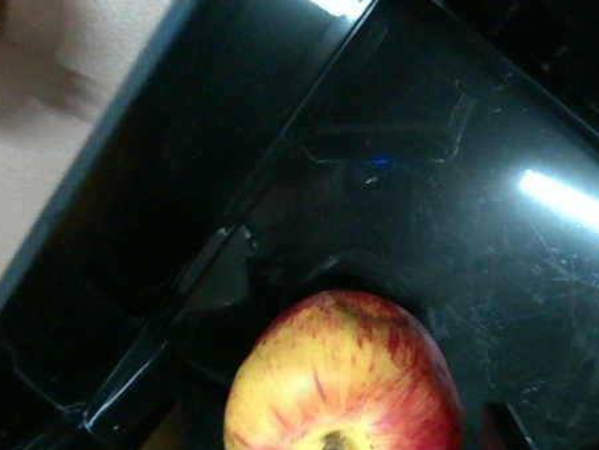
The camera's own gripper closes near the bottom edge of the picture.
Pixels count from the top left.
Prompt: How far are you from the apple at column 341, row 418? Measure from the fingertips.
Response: About 3.5cm from the apple at column 341, row 418.

